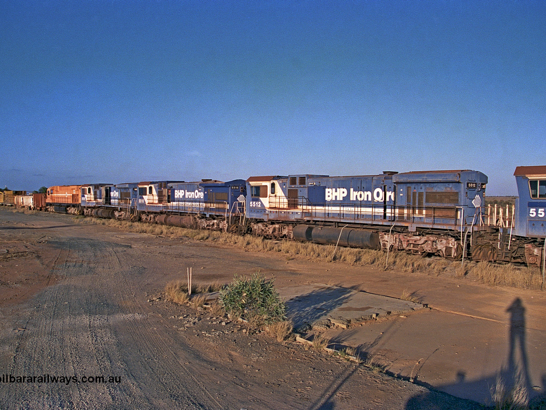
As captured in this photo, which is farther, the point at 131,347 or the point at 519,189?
the point at 519,189

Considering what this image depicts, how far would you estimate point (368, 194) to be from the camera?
20.1 metres

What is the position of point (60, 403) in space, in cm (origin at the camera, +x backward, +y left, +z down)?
(-473, 257, 239)

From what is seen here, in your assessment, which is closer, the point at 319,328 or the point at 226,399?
the point at 226,399

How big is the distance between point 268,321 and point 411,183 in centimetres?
1281

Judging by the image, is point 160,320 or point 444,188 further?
point 444,188

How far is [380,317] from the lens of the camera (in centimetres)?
898

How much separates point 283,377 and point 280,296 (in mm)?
4936

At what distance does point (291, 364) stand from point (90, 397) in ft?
9.45

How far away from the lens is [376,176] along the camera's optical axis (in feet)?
64.7

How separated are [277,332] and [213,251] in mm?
13581

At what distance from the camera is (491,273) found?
1366 cm

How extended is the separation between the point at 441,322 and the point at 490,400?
3.79 meters

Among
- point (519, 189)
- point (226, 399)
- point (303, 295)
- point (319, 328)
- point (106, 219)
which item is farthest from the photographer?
point (106, 219)

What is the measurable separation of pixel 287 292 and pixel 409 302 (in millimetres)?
3258

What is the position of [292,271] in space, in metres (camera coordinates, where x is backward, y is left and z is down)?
(-15.45, -0.76, 2.59)

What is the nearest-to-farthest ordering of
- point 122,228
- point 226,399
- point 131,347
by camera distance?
point 226,399, point 131,347, point 122,228

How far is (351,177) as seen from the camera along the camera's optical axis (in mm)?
20891

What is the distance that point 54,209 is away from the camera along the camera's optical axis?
180 feet

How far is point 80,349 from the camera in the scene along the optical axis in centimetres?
648

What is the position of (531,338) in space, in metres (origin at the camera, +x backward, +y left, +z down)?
(-7.81, -5.02, 2.60)

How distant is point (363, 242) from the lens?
756 inches

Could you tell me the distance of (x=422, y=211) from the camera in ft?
59.0
